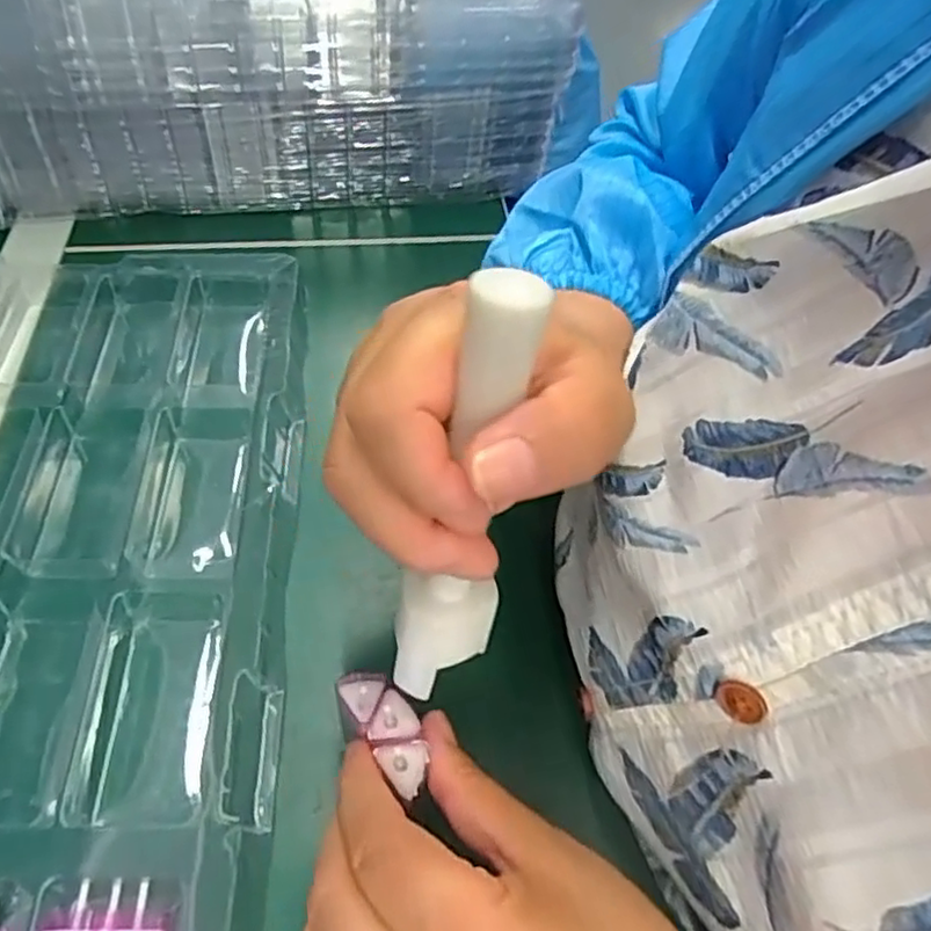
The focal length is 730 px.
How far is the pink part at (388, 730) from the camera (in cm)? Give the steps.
Edges: (339, 679), (426, 779)
Real size: about 4.3 cm
Size in the image = sqrt((426 - 339)^2 + (779 - 679)^2) = 133 px
Distance = focal length * real size / size in the image = 730 * 4.3 / 133 = 23.6 cm
